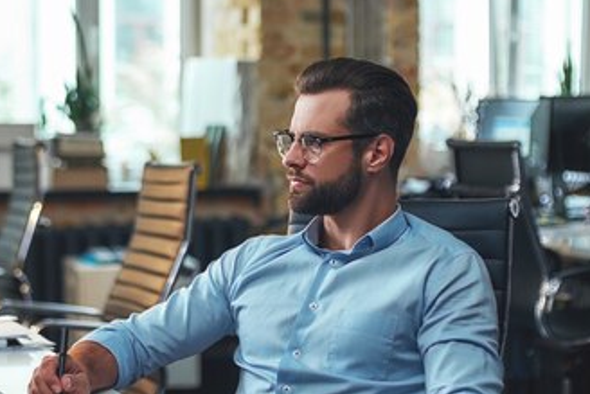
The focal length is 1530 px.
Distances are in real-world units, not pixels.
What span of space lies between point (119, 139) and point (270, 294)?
5067mm

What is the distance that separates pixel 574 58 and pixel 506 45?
1.80 ft

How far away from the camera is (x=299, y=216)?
3.20 meters

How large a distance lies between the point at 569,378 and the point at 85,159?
8.86 ft

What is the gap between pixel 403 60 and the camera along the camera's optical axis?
762cm

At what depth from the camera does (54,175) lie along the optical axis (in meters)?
6.94

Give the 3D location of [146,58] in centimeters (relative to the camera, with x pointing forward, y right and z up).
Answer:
(762, -74, 69)

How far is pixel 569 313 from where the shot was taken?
5.28m

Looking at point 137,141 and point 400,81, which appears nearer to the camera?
point 400,81

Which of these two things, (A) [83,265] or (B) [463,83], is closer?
(A) [83,265]

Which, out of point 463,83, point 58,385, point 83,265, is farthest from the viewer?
point 463,83

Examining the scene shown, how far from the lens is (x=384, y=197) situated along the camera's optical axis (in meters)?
2.59

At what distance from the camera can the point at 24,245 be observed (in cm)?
553

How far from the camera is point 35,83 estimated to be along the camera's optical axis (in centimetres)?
743

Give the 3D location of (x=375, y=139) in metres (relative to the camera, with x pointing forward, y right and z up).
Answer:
(2.56, 0.13, 0.10)

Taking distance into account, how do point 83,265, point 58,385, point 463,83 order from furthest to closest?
point 463,83 → point 83,265 → point 58,385

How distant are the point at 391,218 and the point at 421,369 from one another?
0.86 ft

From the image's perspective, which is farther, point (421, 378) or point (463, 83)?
point (463, 83)

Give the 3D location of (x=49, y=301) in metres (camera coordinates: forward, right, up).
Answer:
(6.94, -1.11, -0.47)

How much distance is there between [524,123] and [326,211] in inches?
164

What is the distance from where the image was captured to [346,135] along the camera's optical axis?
2.55 meters

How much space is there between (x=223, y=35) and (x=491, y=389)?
5.37 metres

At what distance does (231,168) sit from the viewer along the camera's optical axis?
7.28 metres
